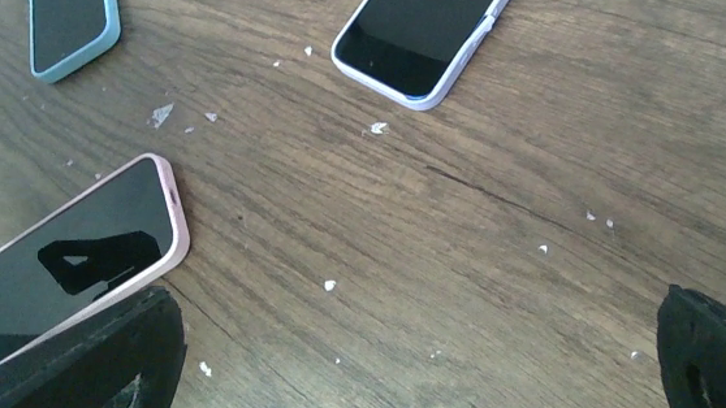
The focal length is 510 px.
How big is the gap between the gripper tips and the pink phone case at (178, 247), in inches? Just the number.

9.0

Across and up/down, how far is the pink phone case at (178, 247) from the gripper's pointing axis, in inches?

left by 5.2 / down by 4.0

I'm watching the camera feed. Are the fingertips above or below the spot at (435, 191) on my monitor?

below

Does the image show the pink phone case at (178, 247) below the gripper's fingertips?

no

